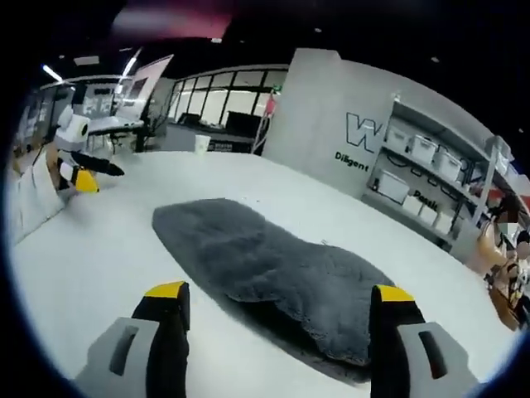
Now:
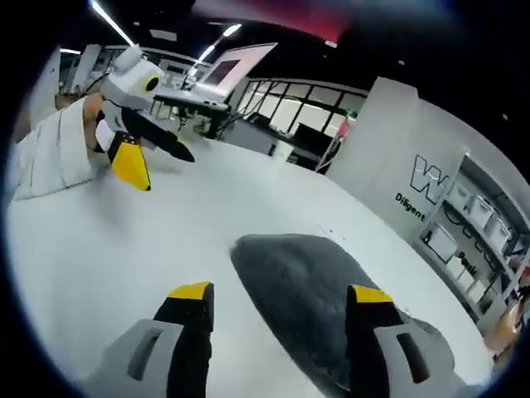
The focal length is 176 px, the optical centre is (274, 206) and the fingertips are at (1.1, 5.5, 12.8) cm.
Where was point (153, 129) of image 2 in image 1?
[92, 160]
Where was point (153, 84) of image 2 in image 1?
[85, 129]
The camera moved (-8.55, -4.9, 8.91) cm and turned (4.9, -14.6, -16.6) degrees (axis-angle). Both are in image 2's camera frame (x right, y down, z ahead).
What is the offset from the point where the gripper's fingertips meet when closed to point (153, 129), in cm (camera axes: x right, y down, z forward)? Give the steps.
Same point in image 1: (92, 160)
Lens distortion: too large to triangulate
Depth by eye ≈ 19.6 cm
Right of the camera ≈ -18.0 cm
Down from the camera ≈ -11.5 cm
Offset = (right, down, depth) − fingertips = (-18.0, -11.5, 19.6) − (1.1, 5.5, 12.8) = (-19.1, -17.0, 6.8) cm
Would closing now pinch that exact spot? no
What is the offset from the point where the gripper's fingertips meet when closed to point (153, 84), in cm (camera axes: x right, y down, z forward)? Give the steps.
Same point in image 1: (85, 129)
Lens distortion: too large to triangulate
Depth by eye ≈ 13.5 cm
Right of the camera ≈ -14.8 cm
Down from the camera ≈ -15.0 cm
Offset = (right, down, depth) − fingertips = (-14.8, -15.0, 13.5) − (1.1, 5.5, 12.8) = (-15.9, -20.5, 0.7) cm
Would closing now pinch that exact spot? no
